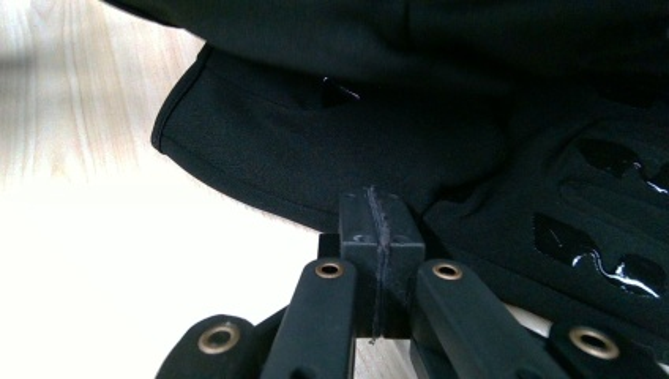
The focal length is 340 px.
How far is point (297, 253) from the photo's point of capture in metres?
0.110

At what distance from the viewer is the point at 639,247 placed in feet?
0.295

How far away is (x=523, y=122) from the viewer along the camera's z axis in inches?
4.93

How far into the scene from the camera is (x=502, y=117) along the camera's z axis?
0.415ft

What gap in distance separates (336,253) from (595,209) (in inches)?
3.04

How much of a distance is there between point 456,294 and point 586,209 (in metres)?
0.065

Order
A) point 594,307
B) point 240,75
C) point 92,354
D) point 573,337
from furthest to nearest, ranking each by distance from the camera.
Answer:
point 240,75, point 92,354, point 594,307, point 573,337

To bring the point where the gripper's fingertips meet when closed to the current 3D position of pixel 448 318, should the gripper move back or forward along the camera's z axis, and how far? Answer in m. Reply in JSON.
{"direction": "back", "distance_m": 0.057}

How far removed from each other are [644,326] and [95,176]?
0.199m

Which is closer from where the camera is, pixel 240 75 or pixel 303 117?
pixel 303 117

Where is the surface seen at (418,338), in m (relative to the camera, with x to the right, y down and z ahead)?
(0.018, 0.031, 0.071)

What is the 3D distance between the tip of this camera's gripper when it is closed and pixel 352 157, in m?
0.019

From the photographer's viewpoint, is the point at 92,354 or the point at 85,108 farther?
the point at 85,108

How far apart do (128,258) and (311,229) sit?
77 millimetres

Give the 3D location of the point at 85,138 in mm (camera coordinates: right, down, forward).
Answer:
(-121, -25, 167)

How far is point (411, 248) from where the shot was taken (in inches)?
2.81

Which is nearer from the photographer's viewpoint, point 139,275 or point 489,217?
point 489,217

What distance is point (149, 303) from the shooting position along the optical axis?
11.8cm

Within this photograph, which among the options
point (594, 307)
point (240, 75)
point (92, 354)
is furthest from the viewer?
point (240, 75)

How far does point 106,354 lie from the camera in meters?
0.112

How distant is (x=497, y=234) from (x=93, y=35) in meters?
0.255

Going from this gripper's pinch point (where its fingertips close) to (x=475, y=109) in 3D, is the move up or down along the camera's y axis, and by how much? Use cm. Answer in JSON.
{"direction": "up", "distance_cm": 3.5}

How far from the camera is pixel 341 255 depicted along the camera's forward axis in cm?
7.4

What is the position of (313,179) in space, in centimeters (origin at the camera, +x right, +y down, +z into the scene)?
(-0.7, -0.3, 11.4)

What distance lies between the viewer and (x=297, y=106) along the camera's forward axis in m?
0.140

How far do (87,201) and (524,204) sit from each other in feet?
0.553

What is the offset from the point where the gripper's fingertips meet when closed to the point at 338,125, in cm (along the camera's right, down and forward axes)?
(-0.7, -3.0, 1.7)
